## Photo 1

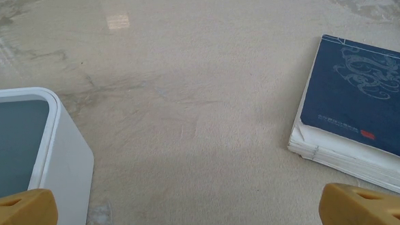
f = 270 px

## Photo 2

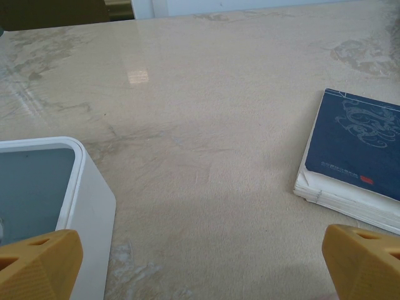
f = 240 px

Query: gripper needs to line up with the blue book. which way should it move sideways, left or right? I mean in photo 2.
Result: right
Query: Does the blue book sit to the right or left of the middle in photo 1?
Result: right
